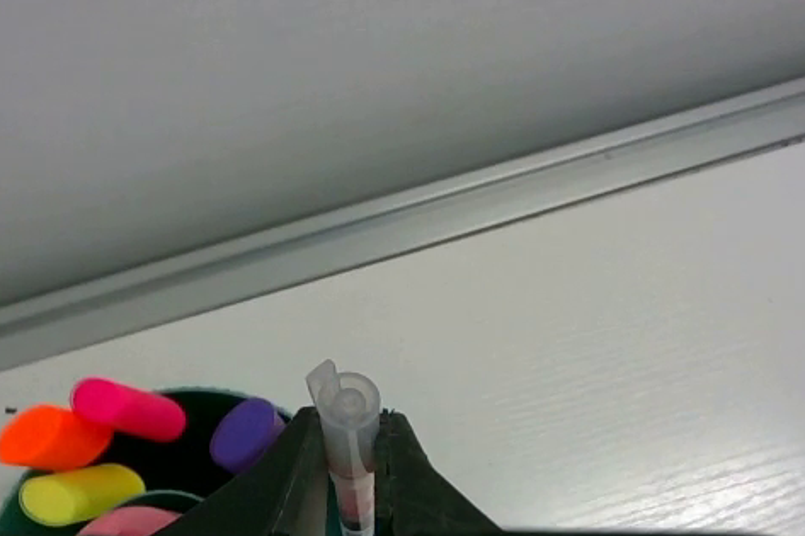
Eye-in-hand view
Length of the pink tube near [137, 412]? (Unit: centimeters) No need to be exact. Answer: 4
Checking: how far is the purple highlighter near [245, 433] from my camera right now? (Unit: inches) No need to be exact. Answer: 9
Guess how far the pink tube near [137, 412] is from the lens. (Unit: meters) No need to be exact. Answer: 0.23
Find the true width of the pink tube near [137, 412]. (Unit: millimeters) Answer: 15
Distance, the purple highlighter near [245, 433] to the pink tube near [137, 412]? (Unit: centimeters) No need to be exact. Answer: 4
